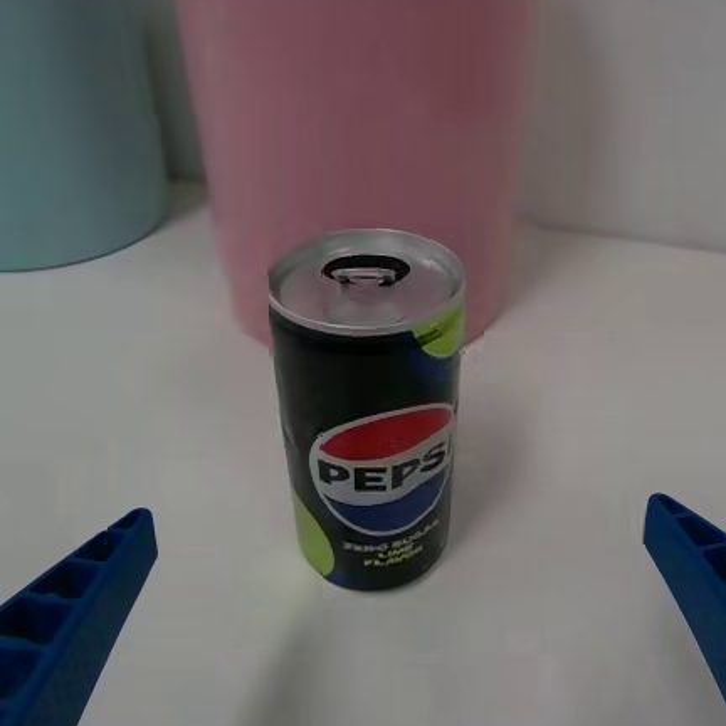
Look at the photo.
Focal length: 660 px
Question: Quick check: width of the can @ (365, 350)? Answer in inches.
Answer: 1.9 inches

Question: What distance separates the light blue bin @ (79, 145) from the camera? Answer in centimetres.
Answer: 36.3 centimetres

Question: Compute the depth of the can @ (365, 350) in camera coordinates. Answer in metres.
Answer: 0.158 metres

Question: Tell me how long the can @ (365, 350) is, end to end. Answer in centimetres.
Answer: 11.1 centimetres

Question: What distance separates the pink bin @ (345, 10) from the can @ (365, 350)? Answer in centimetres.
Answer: 13.3 centimetres

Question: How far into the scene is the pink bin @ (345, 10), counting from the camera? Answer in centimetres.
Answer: 22.5 centimetres

